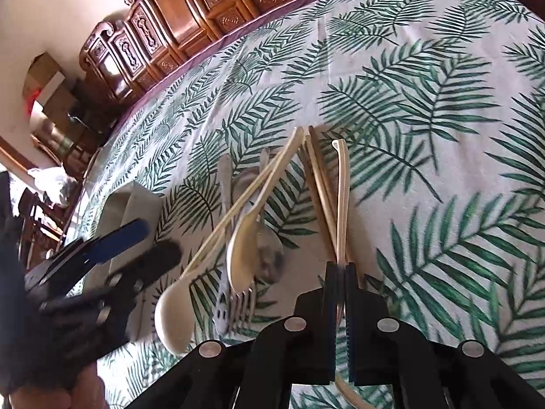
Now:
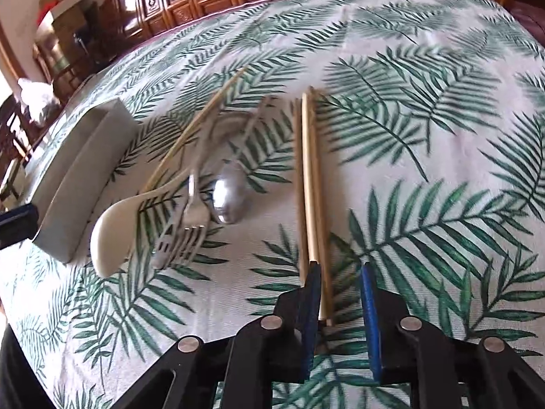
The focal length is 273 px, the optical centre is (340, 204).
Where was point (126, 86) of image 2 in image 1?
[136, 157]
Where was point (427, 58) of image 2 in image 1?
[413, 59]
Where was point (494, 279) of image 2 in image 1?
[518, 283]
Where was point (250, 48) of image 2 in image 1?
[241, 93]
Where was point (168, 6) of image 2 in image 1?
[150, 60]
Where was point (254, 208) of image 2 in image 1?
[291, 264]
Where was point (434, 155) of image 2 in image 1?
[442, 171]
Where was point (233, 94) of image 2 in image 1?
[240, 149]
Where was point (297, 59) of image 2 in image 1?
[289, 96]
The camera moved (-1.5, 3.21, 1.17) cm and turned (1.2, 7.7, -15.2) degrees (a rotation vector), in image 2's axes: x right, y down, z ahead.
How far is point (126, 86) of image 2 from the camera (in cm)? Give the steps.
Match in image 1: (136, 157)
Lens distortion: too large to triangulate
Depth ~ 39.8 cm
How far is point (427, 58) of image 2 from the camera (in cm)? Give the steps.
Match in image 1: (413, 59)
Lens distortion: too large to triangulate
Depth ~ 26.0 cm
